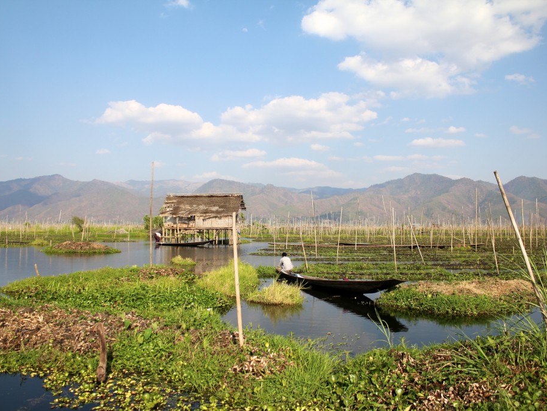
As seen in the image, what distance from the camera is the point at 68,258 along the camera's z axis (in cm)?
2776

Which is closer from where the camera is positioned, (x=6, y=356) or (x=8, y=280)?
(x=6, y=356)

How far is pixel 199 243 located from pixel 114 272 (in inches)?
793

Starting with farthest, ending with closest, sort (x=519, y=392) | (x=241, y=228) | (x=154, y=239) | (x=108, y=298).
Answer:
1. (x=241, y=228)
2. (x=154, y=239)
3. (x=108, y=298)
4. (x=519, y=392)

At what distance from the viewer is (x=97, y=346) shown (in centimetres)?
792

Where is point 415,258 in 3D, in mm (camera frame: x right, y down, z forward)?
(10431, 3934, 29274)

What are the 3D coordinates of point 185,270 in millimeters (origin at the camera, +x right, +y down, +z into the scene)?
(-4645, 3403, 20558)

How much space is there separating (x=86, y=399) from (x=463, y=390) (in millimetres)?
5911

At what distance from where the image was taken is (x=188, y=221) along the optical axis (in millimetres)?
41935

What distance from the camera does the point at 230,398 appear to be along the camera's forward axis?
21.4 feet

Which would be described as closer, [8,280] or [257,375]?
[257,375]

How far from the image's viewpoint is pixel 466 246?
38453mm

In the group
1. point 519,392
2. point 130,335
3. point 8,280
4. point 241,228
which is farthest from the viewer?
point 241,228

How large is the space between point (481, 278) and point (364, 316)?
301 inches

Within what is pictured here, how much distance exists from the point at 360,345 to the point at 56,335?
6932 millimetres

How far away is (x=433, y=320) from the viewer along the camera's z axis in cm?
1247

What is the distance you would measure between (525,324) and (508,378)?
106cm

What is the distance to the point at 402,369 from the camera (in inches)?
248

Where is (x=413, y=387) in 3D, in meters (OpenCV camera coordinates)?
(2.11, 2.74, 5.99)

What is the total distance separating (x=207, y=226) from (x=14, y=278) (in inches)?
914

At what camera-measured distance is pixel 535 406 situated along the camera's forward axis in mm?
5212

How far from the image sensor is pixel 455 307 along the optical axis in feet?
42.8

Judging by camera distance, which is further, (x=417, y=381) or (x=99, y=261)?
(x=99, y=261)
